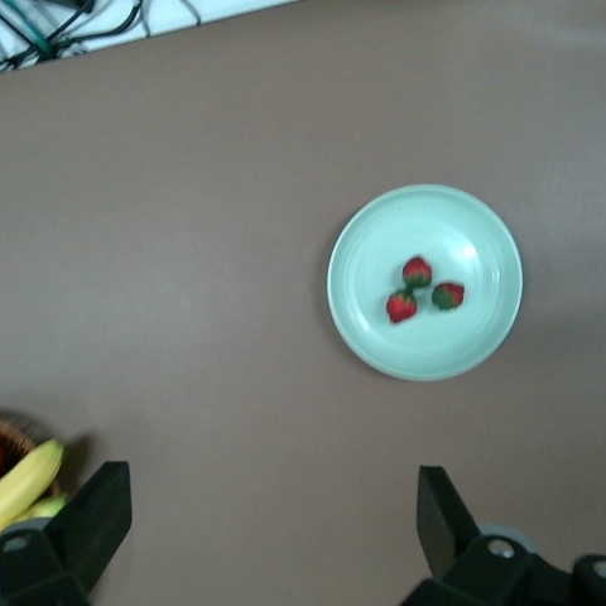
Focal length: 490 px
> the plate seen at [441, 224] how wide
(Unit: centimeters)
19.9 cm
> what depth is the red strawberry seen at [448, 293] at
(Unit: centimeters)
49.4 cm
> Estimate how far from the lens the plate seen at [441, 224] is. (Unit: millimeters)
519 mm
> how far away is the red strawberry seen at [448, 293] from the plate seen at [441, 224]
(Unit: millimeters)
79 mm
